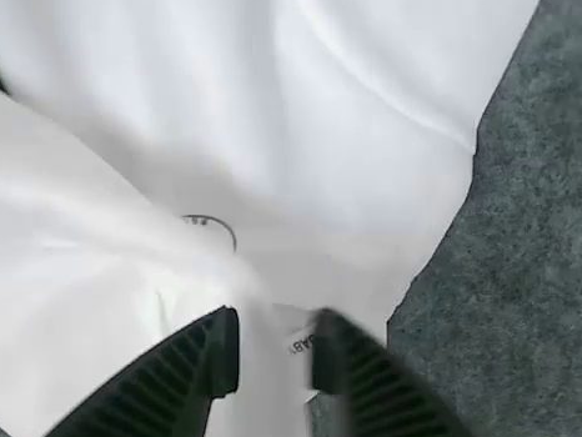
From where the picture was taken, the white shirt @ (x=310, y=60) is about 0.177 meters away.
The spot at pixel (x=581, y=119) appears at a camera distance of 0.197 meters.
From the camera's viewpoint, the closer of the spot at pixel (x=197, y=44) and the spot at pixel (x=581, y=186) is the spot at pixel (x=197, y=44).
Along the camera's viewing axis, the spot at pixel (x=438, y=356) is 0.209 meters out.
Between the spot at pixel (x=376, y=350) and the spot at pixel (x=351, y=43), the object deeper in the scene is the spot at pixel (x=351, y=43).
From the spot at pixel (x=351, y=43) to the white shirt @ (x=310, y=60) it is 0.014 meters.
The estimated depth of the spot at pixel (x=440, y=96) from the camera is 0.185 meters.
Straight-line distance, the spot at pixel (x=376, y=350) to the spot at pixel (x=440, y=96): 0.102 meters.
